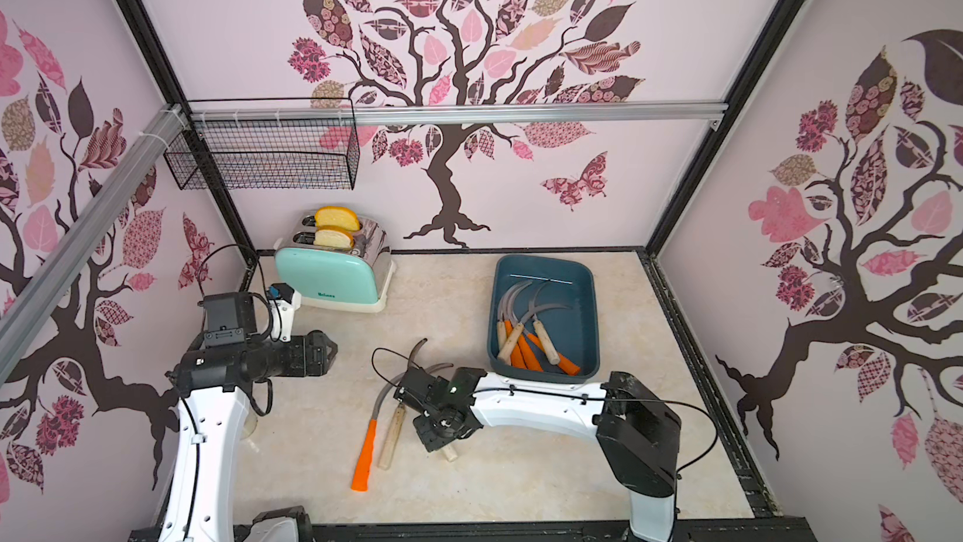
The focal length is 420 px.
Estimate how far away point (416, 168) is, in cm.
108.0
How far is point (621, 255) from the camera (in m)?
1.24
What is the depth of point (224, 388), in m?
0.48
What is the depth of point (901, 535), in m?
0.62
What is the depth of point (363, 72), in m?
0.89
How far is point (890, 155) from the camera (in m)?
0.63
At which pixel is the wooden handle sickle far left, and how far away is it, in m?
(502, 323), 1.054 m
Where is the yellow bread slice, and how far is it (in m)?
(325, 215), 1.028 m
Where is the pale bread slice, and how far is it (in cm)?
(334, 236), 99.3 cm
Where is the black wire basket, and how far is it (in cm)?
(200, 155), 99.8 cm
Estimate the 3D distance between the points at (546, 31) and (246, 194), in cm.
82.6
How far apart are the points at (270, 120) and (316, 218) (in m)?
0.23
